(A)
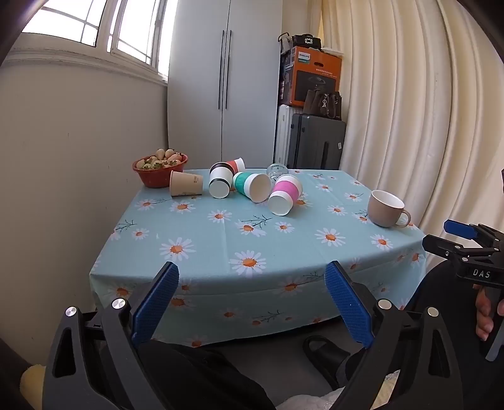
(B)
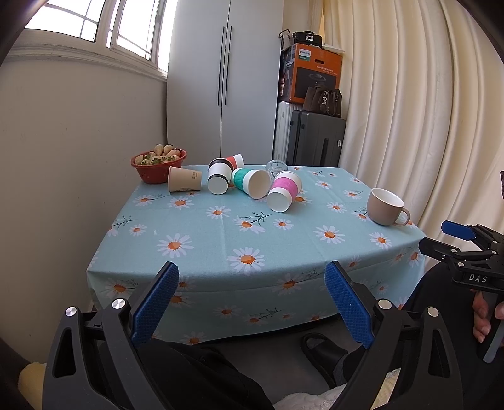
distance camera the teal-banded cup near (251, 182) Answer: around 46.6 cm
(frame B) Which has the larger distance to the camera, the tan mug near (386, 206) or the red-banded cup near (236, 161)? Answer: the red-banded cup
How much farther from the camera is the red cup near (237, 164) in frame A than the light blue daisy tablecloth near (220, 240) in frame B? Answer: 22.6 cm
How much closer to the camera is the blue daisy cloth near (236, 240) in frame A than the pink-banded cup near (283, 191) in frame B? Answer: 5.6 cm
